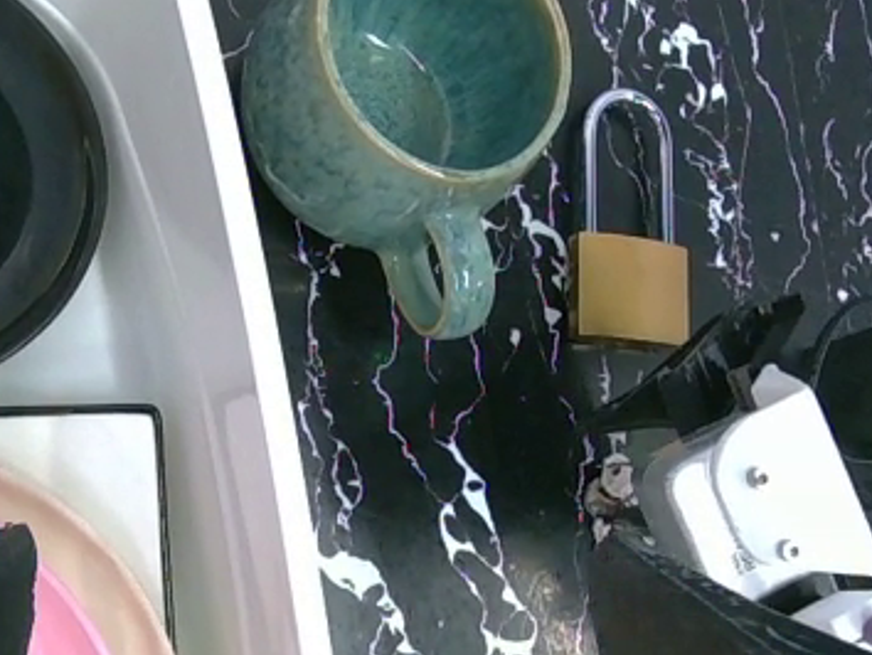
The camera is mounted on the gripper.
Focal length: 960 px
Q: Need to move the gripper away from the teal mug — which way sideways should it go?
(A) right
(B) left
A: (B)
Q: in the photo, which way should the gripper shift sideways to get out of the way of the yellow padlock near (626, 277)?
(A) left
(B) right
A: (A)
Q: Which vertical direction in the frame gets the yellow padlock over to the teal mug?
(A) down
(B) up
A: (B)
